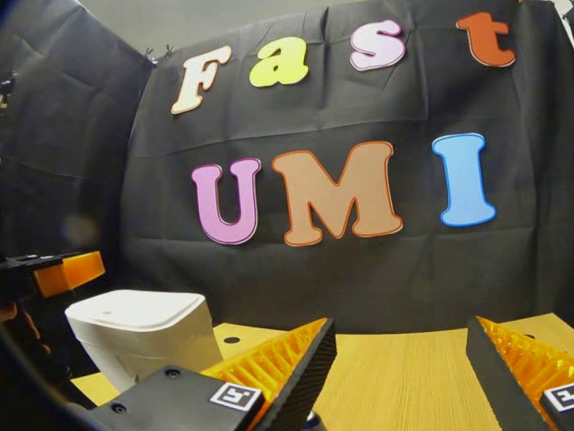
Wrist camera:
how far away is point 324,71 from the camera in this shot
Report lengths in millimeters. 925 millimeters.
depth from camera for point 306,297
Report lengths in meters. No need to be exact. 0.88 meters.
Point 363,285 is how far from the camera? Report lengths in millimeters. 809 millimeters.
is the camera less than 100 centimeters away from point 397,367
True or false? True.
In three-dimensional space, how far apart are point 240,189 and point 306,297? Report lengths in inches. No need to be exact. 17 inches.
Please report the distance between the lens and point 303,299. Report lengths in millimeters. 884 millimeters.
